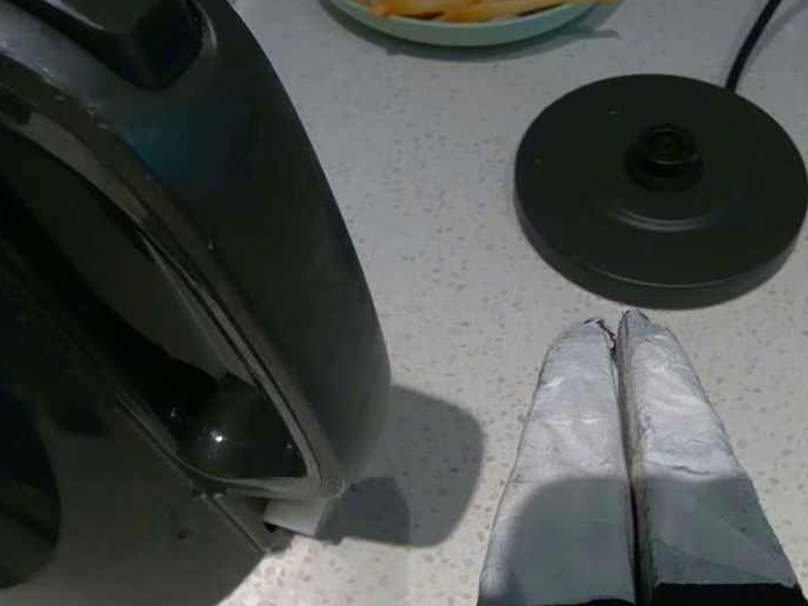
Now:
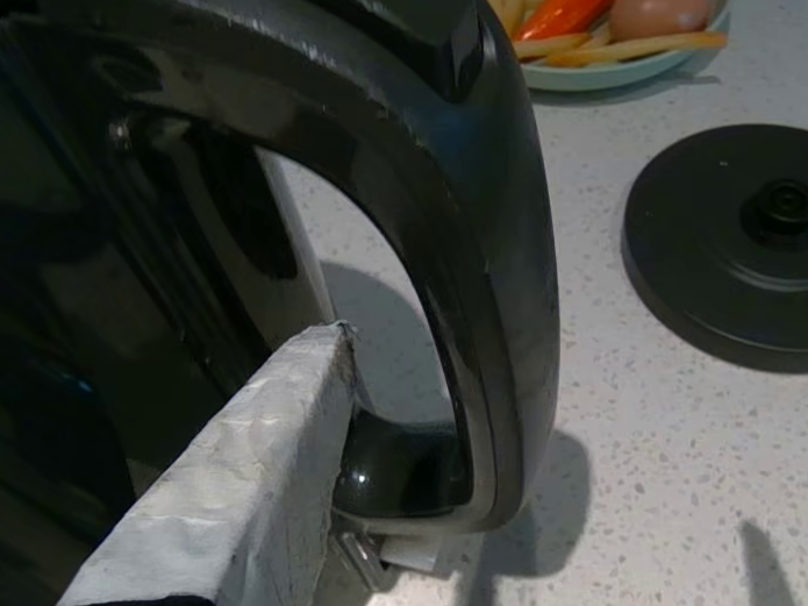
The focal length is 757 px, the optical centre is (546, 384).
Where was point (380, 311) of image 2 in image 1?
hidden
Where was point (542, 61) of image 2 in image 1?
[442, 17]
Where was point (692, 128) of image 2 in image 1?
[586, 79]
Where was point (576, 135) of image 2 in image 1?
[475, 89]
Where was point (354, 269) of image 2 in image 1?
hidden
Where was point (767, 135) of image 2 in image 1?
[656, 85]
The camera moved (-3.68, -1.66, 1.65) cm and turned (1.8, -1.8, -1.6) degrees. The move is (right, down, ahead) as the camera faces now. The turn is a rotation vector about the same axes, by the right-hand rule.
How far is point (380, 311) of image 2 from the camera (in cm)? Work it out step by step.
Same point in image 1: hidden, so can't triangulate
Depth ~ 33.9 cm
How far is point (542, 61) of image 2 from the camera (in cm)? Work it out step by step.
Same point in image 1: (442, 17)
Lens distortion: small
Corrected for the turn = (442, 17) rotated by (-1.8, 1.8, 1.6) degrees = (477, 45)
Shift in x = 477 - 542 = -65 px
Pixels from centre = 477 - 546 = -69 px
Depth = (focal length * move right - pixels from centre * move ahead) / shift = (757 * (-3.68) - (-69) * 1.65) / (-65) = (-2785.76 - (-113.85)) / (-65) = -2671.91 / (-65) = 41.1 cm
